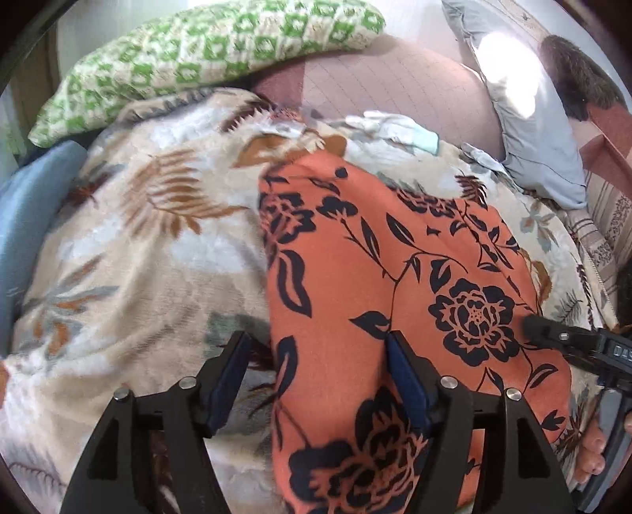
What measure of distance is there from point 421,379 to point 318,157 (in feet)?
0.562

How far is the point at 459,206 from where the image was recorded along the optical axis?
0.633 feet

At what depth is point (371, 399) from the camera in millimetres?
84

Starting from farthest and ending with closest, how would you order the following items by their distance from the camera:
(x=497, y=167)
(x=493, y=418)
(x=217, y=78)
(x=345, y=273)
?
(x=497, y=167), (x=217, y=78), (x=345, y=273), (x=493, y=418)

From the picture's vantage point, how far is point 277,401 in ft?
0.292

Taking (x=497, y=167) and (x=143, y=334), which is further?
(x=497, y=167)

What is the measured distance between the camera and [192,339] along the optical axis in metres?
0.148

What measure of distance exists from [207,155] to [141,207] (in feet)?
0.343

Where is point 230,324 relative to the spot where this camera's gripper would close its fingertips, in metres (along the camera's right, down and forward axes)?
(-0.059, 0.002, 0.029)

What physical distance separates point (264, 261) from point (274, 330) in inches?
3.85

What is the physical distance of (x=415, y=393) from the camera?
0.072 m

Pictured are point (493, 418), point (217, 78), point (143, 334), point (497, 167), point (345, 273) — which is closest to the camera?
point (493, 418)

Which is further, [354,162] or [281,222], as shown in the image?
[354,162]

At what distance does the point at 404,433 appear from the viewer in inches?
3.27

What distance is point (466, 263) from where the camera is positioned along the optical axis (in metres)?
0.158

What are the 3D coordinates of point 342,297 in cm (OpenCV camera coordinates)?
(1.2, 1.1, 10.5)

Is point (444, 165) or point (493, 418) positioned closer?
point (493, 418)

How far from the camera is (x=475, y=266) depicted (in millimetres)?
157

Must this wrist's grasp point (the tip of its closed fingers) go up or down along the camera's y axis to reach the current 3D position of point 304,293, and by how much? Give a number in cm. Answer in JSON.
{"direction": "up", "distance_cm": 2.5}

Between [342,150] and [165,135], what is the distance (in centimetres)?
26.1

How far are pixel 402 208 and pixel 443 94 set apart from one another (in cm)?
37.5

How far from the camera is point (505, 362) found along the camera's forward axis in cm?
11.7

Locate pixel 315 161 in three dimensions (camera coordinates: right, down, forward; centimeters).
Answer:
(0.1, -8.7, 17.8)

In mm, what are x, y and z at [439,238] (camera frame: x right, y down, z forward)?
(97, -26, 170)

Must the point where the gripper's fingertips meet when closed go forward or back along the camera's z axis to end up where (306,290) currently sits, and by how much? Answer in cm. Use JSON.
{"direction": "back", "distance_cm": 2.6}

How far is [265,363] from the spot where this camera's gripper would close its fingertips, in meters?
0.042

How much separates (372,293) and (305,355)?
0.151ft
